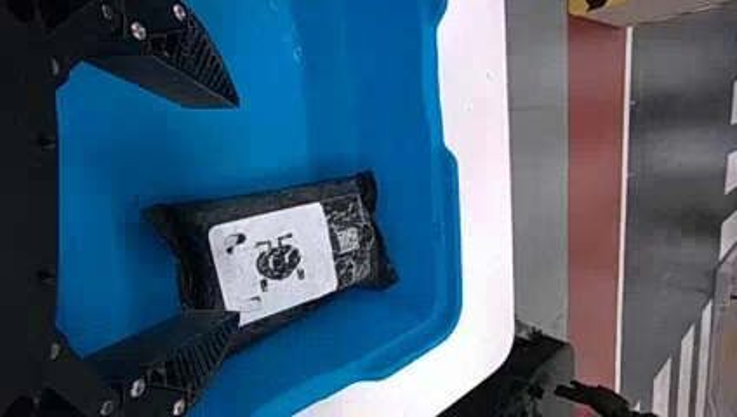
the point at x=249, y=68 camera depth: 0.23 meters
camera range to the black packet at x=278, y=261: 0.21 meters
camera range to the point at x=510, y=105: 1.71 meters
the point at x=671, y=228 distance from lens: 3.58 meters
closer to viewer the point at x=351, y=68 vs the point at x=572, y=179: The point at x=351, y=68
